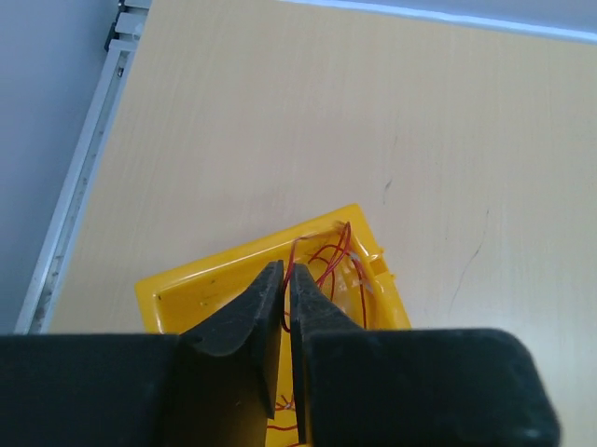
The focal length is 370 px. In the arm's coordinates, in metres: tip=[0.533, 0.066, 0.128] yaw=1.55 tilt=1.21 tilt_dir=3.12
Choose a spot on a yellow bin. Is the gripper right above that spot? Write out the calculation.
Yellow bin: pixel (177, 298)
Where the gripper would land: (290, 300)
Error right in the image ≈ -0.057 m
Error up in the image ≈ -0.006 m
Image right, in the arm's axes = (cos(yaw), sin(yaw)) = (cos(1.55), sin(1.55)) = (0.021, 1.000)
Image up, in the arm's axes = (-sin(yaw), cos(yaw)) = (-1.000, 0.021)
Move = error right × image right + error up × image up = -0.057 × (0.021, 1.000) + (-0.006) × (-1.000, 0.021) = (0.005, -0.057) m
Goal = tip + move = (0.533, 0.066) + (0.005, -0.057) = (0.538, 0.009) m
Distance to move = √(0.005² + (-0.057)²) = 0.057 m
Lined up (within 0.02 m)? 0.057 ≥ 0.02, so no
